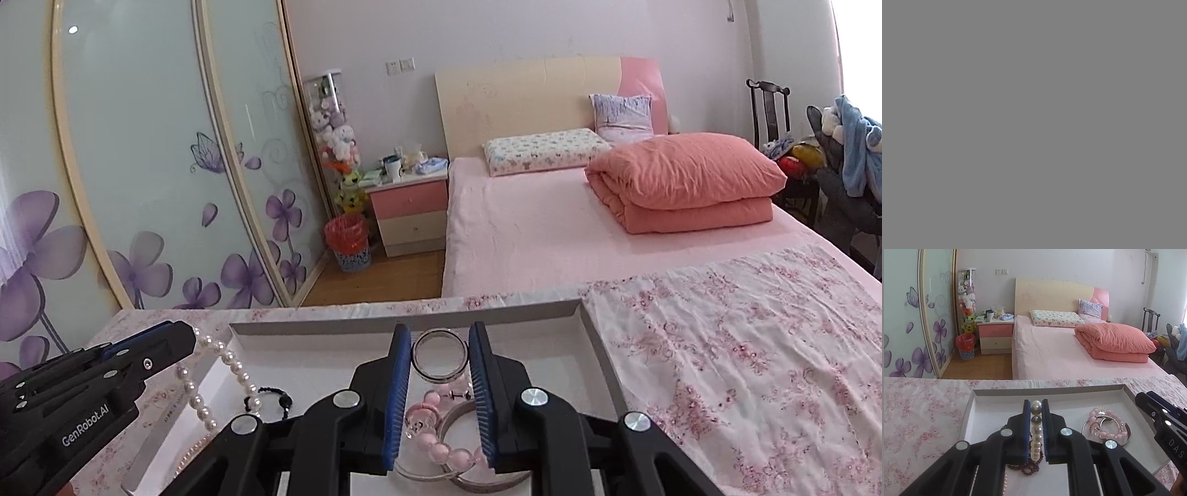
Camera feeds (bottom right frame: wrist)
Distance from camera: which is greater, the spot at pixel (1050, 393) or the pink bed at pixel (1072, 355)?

The pink bed at pixel (1072, 355), I'd say.

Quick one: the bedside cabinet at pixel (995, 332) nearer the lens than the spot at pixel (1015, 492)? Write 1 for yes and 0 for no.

0

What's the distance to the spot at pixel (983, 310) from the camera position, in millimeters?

Approximately 1852 millimeters.

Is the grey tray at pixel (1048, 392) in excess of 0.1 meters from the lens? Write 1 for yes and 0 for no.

1

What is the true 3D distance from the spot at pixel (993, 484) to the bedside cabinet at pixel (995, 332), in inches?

approx 72 inches

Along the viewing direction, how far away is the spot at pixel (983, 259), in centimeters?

144 centimeters, roughly.

